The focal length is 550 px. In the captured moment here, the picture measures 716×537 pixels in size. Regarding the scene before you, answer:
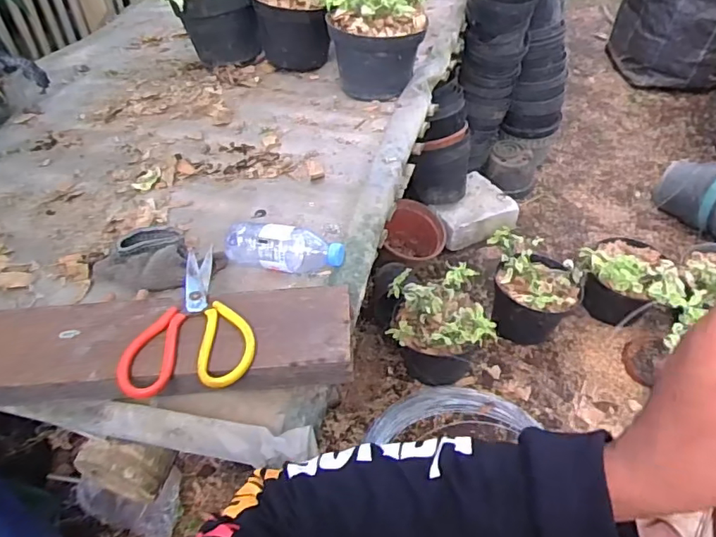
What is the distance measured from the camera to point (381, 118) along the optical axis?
932 mm

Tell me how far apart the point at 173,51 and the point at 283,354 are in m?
1.079

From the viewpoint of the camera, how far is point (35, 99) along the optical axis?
4.008 feet

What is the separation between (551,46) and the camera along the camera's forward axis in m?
1.334

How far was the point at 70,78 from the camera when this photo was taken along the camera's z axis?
1.282m

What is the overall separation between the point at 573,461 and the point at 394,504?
107 millimetres

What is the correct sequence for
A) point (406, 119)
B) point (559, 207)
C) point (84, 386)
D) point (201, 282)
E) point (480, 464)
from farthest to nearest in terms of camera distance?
point (559, 207) > point (406, 119) > point (201, 282) > point (84, 386) > point (480, 464)

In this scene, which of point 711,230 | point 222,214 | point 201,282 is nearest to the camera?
point 201,282

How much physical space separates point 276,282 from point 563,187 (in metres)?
1.114

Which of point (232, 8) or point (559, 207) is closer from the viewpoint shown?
point (232, 8)

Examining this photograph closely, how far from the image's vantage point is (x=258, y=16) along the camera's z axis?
1114mm

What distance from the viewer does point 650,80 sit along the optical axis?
187.6 cm

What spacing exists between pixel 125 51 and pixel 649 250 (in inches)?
51.90

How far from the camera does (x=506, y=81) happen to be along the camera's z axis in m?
1.303

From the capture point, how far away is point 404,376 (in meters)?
1.066

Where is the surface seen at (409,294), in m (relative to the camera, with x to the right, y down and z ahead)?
(0.095, 0.049, 1.008)

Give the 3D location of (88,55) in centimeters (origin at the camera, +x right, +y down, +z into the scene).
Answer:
(-69.0, -54.6, 140.5)

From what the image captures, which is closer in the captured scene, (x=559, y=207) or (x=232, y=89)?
(x=232, y=89)

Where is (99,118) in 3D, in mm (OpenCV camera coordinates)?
(-516, -300, 1093)

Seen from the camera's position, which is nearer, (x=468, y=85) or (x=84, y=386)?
(x=84, y=386)

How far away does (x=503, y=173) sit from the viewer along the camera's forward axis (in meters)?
1.465

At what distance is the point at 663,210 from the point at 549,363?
2.039ft

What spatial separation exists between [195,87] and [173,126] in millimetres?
143
